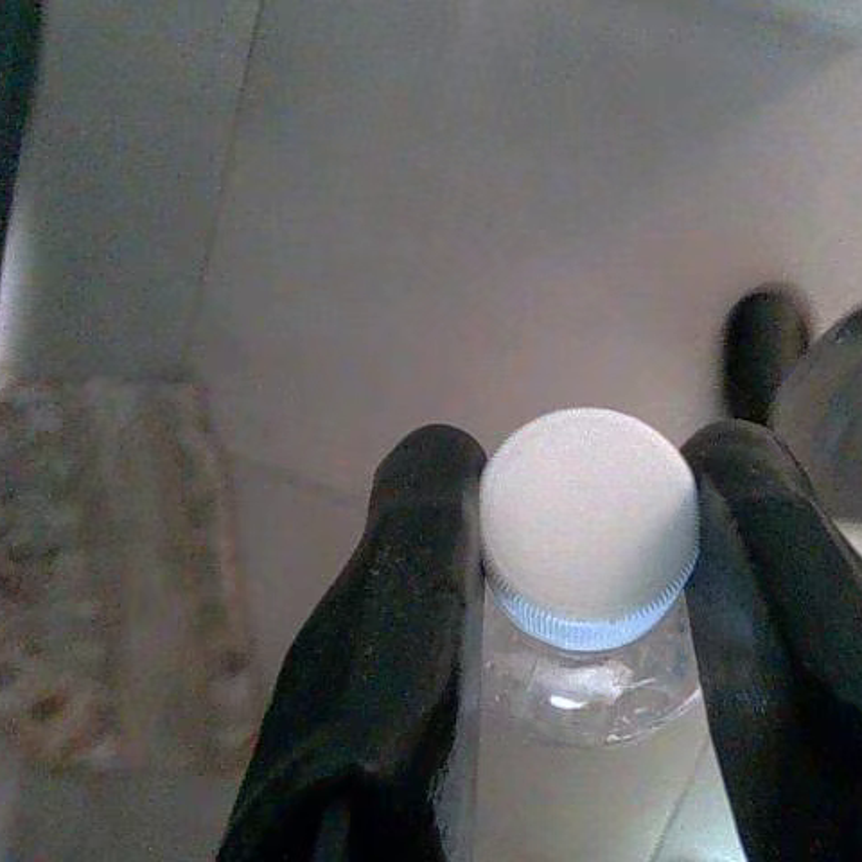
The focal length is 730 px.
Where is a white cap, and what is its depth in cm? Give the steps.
Pixel: (588, 501)
Edge pixels: (581, 410), (599, 648)
Apparent span = sqrt((599 - 581)^2 + (648 - 410)^2) = 239 px
Real span: about 2.9 cm
Distance from the camera = focal length * real span / apparent span = 730 * 2.9 / 239 = 8.9 cm
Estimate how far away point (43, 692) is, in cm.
72.7
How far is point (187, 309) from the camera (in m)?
0.652
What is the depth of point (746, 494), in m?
0.078
